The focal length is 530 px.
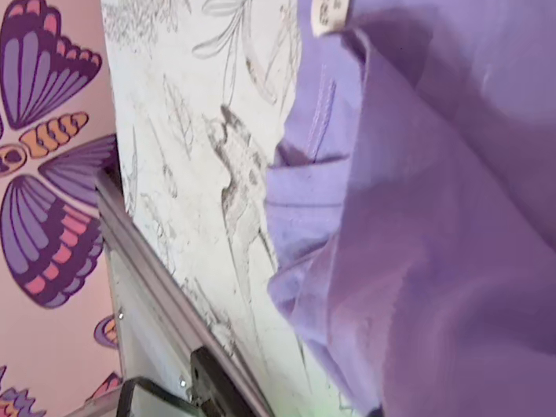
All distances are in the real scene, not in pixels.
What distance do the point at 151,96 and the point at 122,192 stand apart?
181 mm

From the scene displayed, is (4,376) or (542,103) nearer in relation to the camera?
(542,103)

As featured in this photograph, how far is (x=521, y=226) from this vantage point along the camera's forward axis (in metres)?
0.132

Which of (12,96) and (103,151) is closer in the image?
(12,96)

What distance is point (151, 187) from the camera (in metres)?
0.423

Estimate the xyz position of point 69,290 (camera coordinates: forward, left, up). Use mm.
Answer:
(609, 196, -71)

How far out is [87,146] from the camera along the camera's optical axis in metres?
0.540

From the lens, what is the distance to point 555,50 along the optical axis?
0.114 meters

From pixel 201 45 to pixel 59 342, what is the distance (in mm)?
438

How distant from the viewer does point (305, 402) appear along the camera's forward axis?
30.4cm

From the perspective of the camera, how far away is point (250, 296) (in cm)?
32.6

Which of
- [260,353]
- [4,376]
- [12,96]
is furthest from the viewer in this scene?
[4,376]

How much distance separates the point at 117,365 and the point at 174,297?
0.936 ft

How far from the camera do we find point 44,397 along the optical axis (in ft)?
2.162

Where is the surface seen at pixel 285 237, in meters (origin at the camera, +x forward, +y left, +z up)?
(0.244, -0.005, -0.011)

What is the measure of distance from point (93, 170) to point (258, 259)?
0.304 metres

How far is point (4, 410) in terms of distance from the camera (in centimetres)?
63.9

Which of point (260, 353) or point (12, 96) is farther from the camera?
point (12, 96)

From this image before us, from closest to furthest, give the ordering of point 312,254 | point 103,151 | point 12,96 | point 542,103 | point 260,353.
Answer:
point 542,103 < point 312,254 < point 260,353 < point 12,96 < point 103,151

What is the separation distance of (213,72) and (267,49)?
0.191 feet

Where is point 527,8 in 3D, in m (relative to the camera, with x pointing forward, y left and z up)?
(0.117, -0.061, 0.046)

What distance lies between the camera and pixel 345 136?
0.198 meters

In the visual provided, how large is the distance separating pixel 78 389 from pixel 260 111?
52.2 cm
